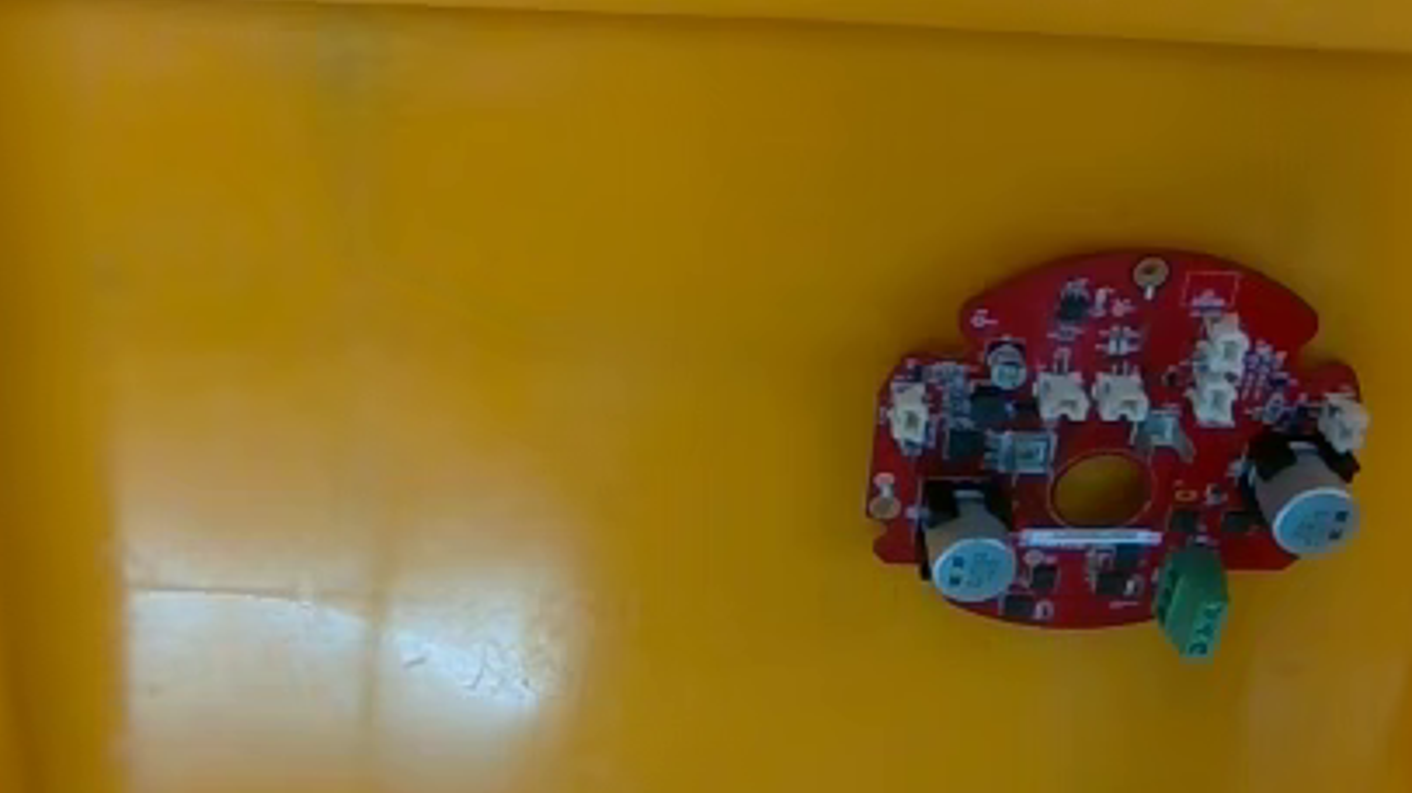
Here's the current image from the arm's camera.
Would the NumPy slice img[:, img.shape[1] // 2:] include the red circuit board @ 985,405?
yes
If this image were displayed normally, would the green connector @ 1191,606 show up on the right or left half?
right
Which way should the red circuit board @ 985,405 be pushed to move it toward the middle of the photo, right or left?
left
